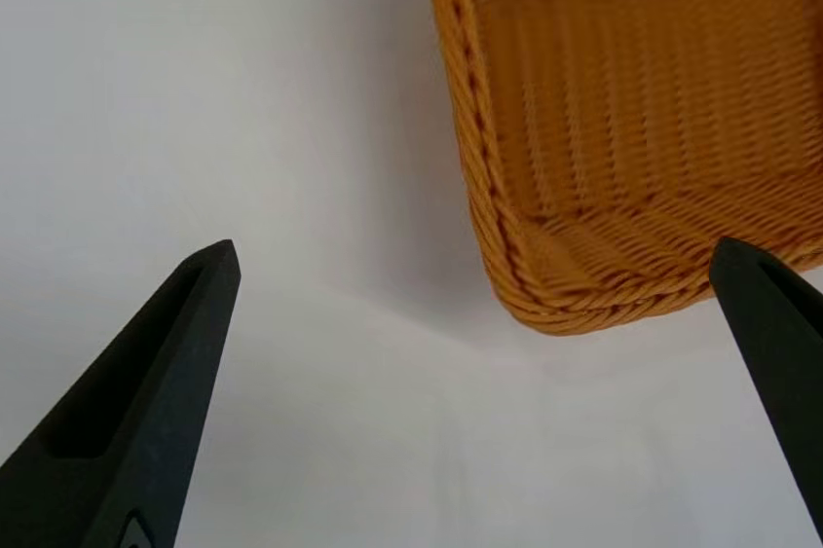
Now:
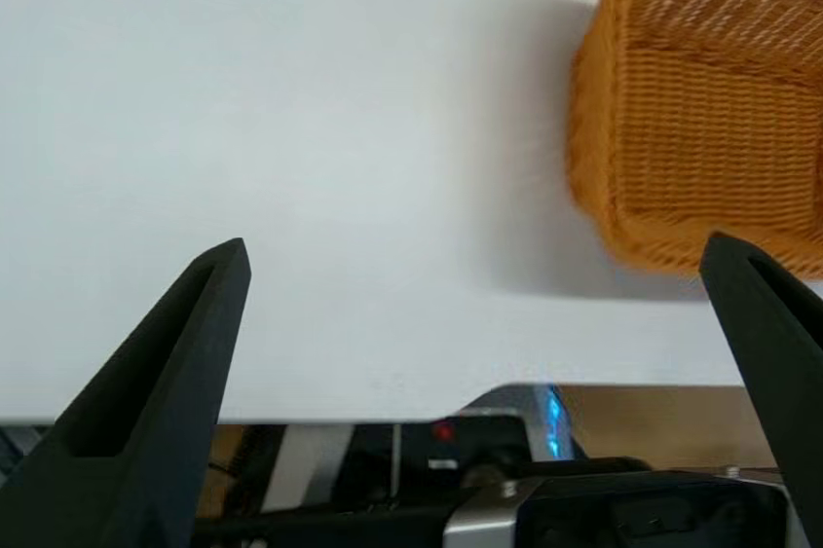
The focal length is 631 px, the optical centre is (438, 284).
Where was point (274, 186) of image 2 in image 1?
[326, 369]
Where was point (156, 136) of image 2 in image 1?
hidden
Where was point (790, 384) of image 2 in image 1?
on the gripper
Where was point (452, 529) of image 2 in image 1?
out of view
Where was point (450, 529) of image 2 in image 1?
out of view
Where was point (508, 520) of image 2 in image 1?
out of view
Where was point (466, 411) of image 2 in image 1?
out of view
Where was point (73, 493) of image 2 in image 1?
on the gripper
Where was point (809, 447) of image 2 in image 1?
on the gripper
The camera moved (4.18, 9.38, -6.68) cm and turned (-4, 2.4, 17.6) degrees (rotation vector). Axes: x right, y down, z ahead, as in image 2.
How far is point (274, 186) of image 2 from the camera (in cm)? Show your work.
Match in image 1: (326, 369)
Lens distortion: small
Corrected for the turn = (326, 369) rotated by (4, -2.4, -17.6) degrees = (324, 359)
Parallax in y = 359 − 186 = 173 px
Pixels from centre = 359 − 284 = 75 px
Depth = (focal length × move down − pixels from centre × move ahead) / parallax = (631 × 9.38 − 75 × (-6.68)) / 173 = (5918.78 − (-501)) / 173 = 6419.78 / 173 = 37.1 cm
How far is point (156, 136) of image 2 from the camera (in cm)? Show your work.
Match in image 1: hidden, so can't triangulate
Depth ≈ 34.7 cm
